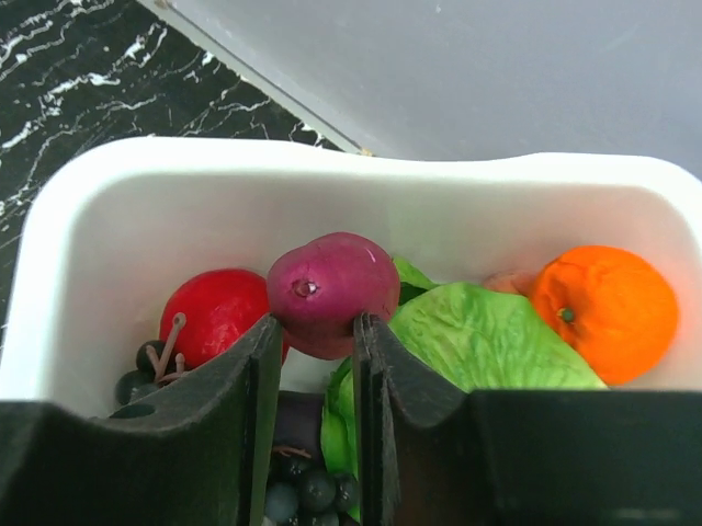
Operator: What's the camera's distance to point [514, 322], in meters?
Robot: Depth: 0.225 m.
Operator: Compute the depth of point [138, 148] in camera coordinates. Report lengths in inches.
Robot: 7.4 in, roughly.
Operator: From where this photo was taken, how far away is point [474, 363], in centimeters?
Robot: It's roughly 21.9 cm from the lens.
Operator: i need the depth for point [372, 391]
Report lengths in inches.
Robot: Around 3.4 in.
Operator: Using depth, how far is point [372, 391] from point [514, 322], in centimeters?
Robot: Approximately 15.5 cm.
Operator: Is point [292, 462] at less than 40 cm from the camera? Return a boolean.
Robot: true
